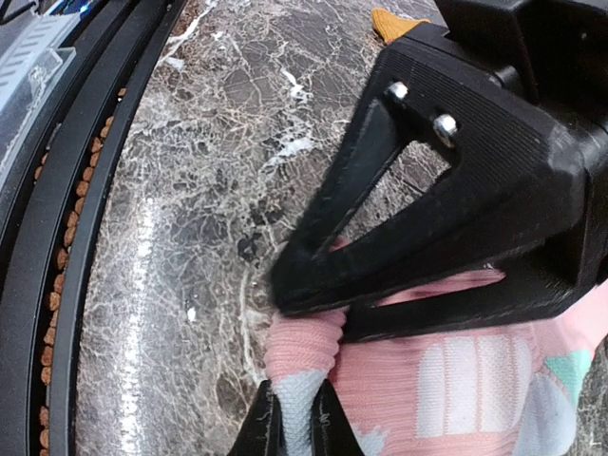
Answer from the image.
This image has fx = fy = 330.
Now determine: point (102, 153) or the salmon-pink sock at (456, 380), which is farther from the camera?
point (102, 153)
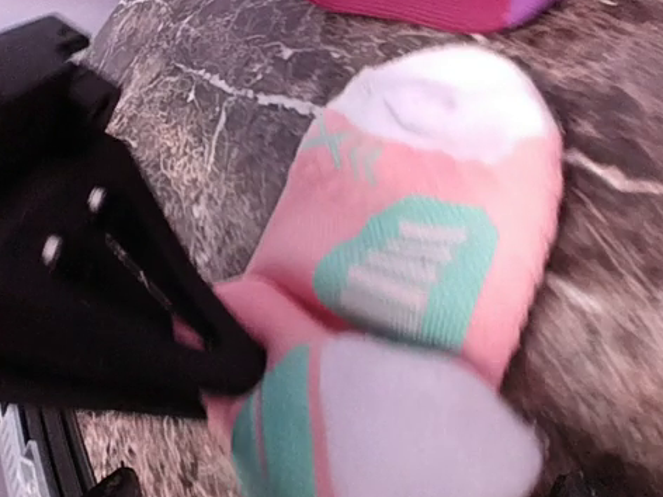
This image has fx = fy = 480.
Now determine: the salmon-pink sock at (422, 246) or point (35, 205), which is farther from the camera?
salmon-pink sock at (422, 246)
